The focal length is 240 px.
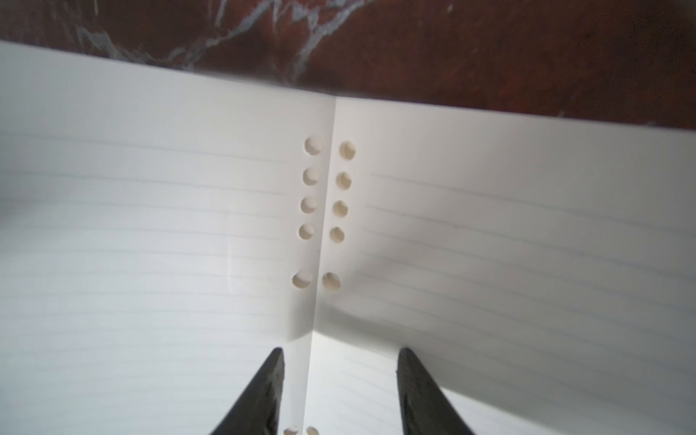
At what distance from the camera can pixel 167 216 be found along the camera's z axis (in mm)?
89

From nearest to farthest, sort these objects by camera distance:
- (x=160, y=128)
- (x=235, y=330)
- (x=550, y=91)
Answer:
(x=550, y=91) < (x=160, y=128) < (x=235, y=330)

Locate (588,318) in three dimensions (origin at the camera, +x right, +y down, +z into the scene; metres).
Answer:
(0.074, 0.028, 0.072)

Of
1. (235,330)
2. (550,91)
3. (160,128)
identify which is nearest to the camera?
(550,91)

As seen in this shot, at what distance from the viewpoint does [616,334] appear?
2.80 inches

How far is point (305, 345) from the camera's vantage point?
10.9 centimetres

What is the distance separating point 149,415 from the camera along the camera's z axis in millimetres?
108

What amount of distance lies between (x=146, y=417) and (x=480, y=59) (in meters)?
0.179

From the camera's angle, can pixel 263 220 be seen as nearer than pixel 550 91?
No

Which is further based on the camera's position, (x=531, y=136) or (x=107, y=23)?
(x=107, y=23)

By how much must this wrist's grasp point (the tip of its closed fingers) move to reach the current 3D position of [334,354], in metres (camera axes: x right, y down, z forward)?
(-0.003, 0.004, 0.011)

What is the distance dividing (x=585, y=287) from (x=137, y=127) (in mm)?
150

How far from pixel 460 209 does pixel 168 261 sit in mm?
106

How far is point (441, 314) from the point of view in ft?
0.284

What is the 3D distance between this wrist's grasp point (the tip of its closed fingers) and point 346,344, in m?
0.008

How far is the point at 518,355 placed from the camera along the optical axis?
0.270ft

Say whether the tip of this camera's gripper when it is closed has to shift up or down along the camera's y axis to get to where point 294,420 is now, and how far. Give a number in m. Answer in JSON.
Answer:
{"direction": "down", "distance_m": 0.043}

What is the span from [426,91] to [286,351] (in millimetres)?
110

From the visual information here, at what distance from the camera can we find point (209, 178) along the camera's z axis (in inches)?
3.42

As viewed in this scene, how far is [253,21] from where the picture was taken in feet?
0.275

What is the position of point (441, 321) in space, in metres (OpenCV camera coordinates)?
(0.036, 0.035, 0.087)

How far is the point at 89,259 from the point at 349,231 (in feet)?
0.315

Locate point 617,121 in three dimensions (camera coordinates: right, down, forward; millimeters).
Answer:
(68, -22, 60)

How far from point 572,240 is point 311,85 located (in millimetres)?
91

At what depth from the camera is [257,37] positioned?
0.085 m

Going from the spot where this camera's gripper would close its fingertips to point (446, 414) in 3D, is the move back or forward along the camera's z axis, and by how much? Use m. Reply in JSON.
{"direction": "back", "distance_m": 0.032}

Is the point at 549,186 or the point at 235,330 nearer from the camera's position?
the point at 549,186
